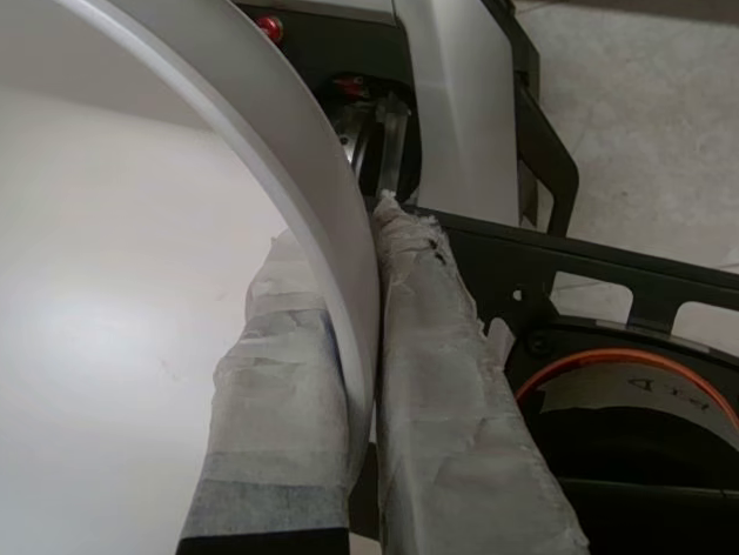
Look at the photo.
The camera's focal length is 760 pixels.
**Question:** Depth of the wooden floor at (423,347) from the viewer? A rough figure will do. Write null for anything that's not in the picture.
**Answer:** null

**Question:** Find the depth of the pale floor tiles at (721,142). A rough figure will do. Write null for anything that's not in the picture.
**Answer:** 85 centimetres

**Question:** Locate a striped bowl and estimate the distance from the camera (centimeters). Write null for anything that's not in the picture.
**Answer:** null

